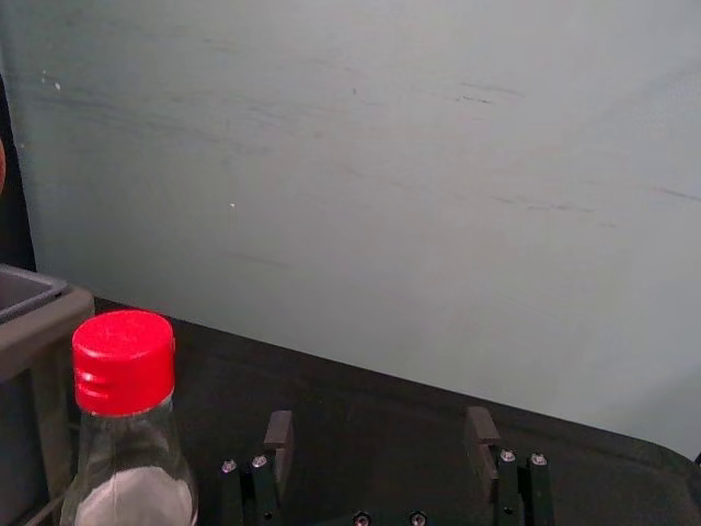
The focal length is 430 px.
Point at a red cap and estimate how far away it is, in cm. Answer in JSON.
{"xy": [123, 347], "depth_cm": 12.9}
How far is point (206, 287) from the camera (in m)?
0.778
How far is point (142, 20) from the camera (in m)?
0.637
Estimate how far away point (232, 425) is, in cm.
33.5
